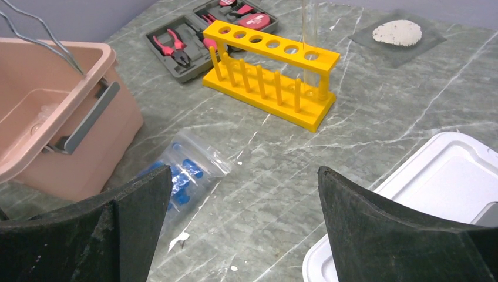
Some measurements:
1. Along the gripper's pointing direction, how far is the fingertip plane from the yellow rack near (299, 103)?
Approx. 21.0 cm
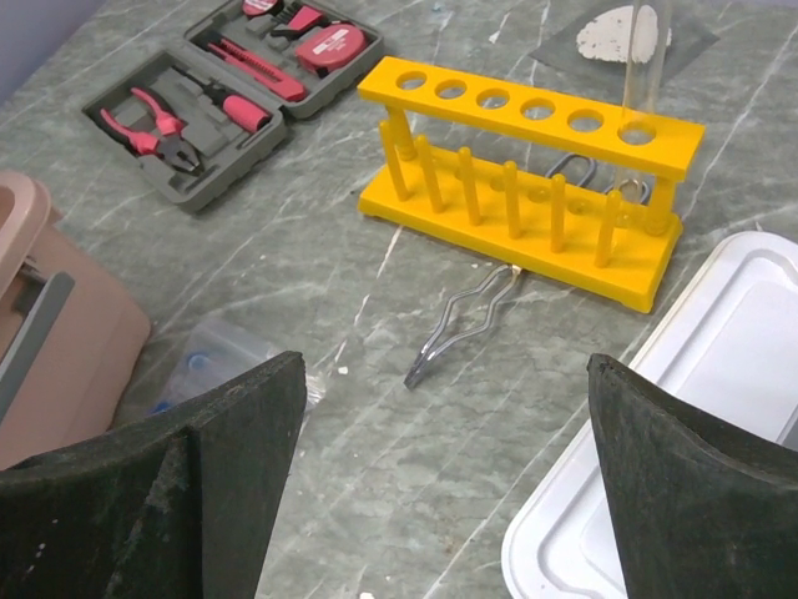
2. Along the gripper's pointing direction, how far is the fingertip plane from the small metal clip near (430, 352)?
Approx. 12.4 cm
